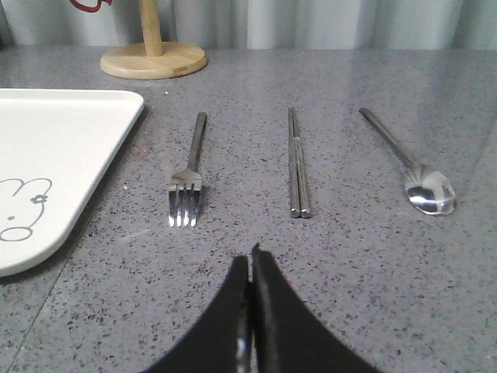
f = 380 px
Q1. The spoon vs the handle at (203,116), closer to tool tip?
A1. Between the spoon and the handle at (203,116), my fingertips are closest to the spoon.

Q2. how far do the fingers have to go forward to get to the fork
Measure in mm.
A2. The remaining forward travel before the fingers are even with the fork is 163 millimeters.

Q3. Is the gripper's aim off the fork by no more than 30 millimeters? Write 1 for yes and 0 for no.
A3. 0

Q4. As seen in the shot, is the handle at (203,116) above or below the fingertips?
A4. In the shot, the handle at (203,116) is above the fingertips.

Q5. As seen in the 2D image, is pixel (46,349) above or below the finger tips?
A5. Pixel (46,349) appears below the finger tips in the 2D image.

